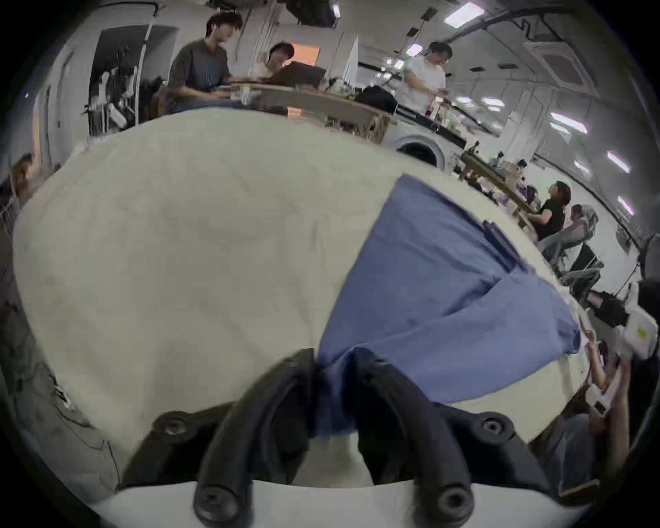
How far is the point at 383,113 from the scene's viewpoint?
0.912 meters

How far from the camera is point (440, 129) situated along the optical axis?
38.58 inches

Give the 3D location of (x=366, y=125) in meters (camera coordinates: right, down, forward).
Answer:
(0.242, -0.935, 1.086)

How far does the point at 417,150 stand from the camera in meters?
1.146

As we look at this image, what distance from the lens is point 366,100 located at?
898 millimetres

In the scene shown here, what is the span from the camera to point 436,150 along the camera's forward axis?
110.2cm

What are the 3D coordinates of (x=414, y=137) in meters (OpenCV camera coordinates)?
(0.569, -0.860, 1.067)

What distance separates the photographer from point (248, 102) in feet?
3.152

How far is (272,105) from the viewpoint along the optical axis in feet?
3.474

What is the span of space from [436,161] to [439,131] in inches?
9.22

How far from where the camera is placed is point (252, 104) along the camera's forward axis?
99.4cm

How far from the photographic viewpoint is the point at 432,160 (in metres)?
1.175

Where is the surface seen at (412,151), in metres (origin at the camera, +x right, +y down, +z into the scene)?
(0.580, -0.803, 1.157)
